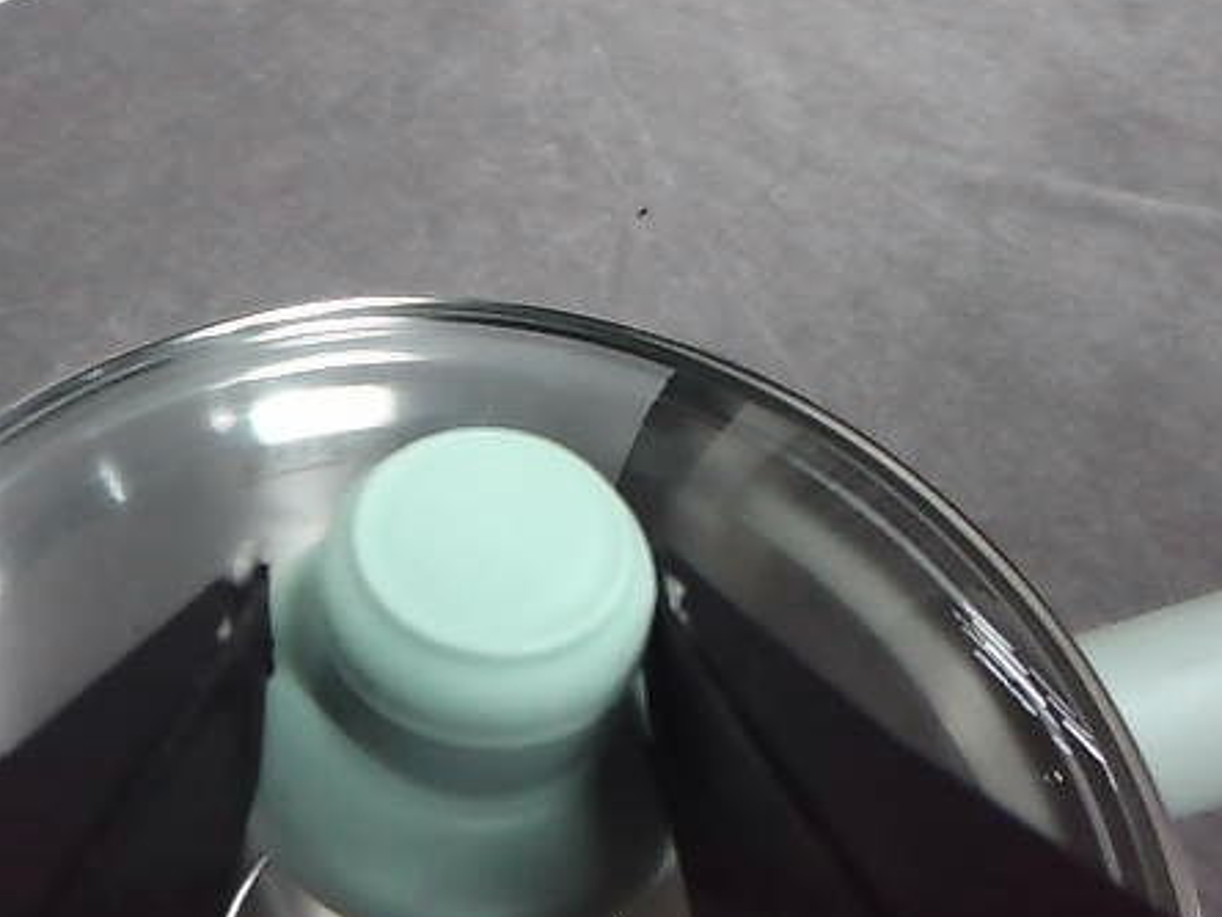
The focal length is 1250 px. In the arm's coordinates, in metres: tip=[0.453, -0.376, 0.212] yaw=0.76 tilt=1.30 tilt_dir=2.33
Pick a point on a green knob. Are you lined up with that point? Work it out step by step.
Green knob: pixel (488, 585)
Going straight down, the gripper lands at: (466, 595)
Error right in the image ≈ 0.002 m
Error up in the image ≈ -0.008 m
Image right, in the arm's axes = (cos(yaw), sin(yaw)) = (cos(0.76), sin(0.76)) = (0.725, 0.689)
Image up, in the arm's axes = (-sin(yaw), cos(yaw)) = (-0.689, 0.725)
Move = error right * image right + error up * image up = 0.002 * (0.725, 0.689) + (-0.008) * (-0.689, 0.725) = (0.007, -0.004) m
Target = tip + move = (0.453, -0.376) + (0.007, -0.004) = (0.460, -0.380) m
Length of the move = sqrt(0.007^2 + (-0.004)^2) = 0.008 m
Lined up (within 0.02 m)? 0.008 < 0.02, so yes
